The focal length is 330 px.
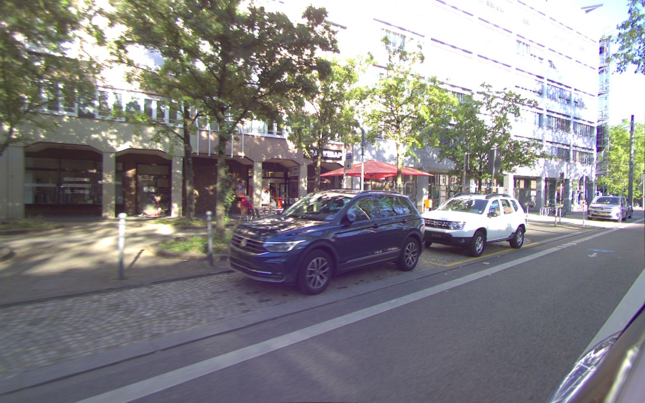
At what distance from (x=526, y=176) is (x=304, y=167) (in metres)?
29.8

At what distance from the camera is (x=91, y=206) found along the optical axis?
18.6 metres

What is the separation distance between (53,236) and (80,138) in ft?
25.8

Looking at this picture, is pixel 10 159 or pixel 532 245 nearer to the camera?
pixel 532 245

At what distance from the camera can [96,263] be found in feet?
21.5

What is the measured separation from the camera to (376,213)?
630cm

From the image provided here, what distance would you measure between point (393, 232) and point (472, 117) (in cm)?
1915

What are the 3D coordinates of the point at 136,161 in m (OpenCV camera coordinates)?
(-10.85, -2.07, 19.90)

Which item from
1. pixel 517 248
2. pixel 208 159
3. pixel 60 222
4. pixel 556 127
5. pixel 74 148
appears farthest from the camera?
pixel 556 127

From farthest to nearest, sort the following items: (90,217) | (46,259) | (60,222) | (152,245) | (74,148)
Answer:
(74,148)
(90,217)
(60,222)
(152,245)
(46,259)

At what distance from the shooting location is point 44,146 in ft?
55.6

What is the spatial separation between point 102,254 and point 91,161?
1398cm

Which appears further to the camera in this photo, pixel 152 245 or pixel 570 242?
pixel 570 242

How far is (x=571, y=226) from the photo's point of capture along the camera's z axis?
59.9 feet

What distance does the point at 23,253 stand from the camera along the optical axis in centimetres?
746

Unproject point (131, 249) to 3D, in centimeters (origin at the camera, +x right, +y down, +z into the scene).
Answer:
(-462, 123, 827)

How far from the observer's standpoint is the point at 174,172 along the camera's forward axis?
59.3 feet

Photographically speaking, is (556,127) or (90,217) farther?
(556,127)

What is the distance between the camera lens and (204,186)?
21197mm

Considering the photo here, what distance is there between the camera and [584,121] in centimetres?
4024

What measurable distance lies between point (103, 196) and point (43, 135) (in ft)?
11.7

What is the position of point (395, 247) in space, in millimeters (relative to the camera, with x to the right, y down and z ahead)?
(1517, 944, 6553)

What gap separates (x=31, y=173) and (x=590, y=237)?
3031 cm
